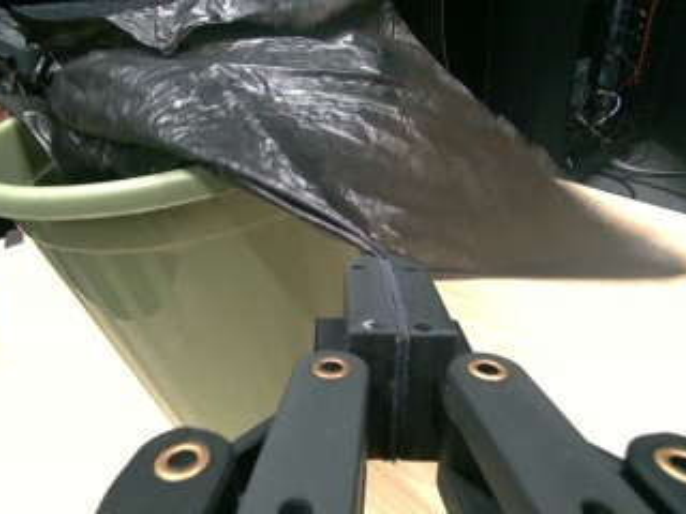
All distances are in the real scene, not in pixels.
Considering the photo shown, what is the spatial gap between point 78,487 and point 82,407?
6.6cm

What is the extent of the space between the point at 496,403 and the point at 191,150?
0.442 ft

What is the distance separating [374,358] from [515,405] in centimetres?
2.4

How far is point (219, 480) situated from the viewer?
0.05 metres

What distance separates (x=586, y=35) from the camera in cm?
161.4

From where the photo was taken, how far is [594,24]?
5.346 feet

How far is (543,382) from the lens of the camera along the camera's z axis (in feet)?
1.00

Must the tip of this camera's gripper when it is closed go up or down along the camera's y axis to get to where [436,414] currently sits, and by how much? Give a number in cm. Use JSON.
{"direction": "down", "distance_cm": 2.0}

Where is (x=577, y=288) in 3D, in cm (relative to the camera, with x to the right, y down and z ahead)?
(18.7, 2.5, 37.4)

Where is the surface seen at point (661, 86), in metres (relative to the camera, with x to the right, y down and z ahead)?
(1.228, -0.659, 1.808)

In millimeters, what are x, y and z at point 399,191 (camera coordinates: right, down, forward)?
(18, -21, 150)

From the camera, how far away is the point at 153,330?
20.0 centimetres

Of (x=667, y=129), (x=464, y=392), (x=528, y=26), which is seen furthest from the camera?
(x=667, y=129)

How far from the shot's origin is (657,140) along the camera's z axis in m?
1.90

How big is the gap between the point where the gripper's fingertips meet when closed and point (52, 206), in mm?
121

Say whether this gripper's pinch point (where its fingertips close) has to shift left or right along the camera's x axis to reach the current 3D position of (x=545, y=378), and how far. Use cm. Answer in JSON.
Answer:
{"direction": "right", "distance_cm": 12.6}

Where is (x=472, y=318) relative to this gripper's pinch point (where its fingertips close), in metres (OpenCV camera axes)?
(0.093, 0.041, 0.248)

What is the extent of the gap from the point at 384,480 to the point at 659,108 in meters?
2.13

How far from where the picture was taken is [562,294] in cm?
37.0

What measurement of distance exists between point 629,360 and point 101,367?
1.264 feet

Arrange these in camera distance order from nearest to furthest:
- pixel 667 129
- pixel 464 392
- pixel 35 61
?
pixel 464 392, pixel 35 61, pixel 667 129

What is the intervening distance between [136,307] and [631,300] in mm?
345

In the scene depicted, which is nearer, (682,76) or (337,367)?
(337,367)

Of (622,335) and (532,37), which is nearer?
(622,335)

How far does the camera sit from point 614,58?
1751mm

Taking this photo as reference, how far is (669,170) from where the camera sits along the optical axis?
183.4 cm
